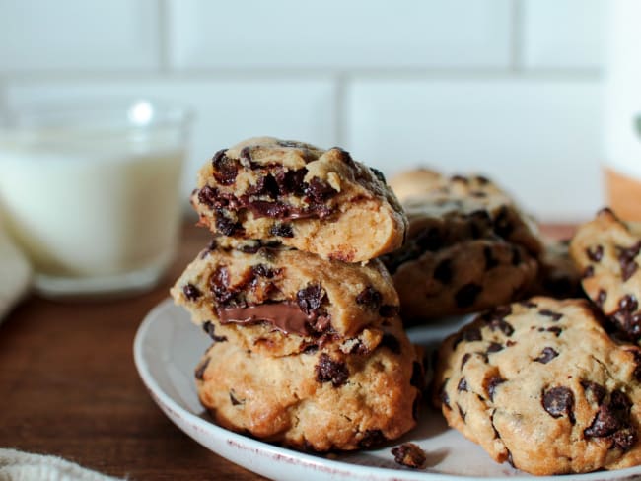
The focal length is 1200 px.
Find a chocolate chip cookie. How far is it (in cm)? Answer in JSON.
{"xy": [285, 299], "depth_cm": 36.4}
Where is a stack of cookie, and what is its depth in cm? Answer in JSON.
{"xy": [299, 298], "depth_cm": 36.0}
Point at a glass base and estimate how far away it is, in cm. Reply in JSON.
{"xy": [100, 284], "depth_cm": 56.7}
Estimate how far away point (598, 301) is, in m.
0.391
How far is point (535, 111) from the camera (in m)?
0.708
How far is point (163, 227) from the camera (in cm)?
57.6
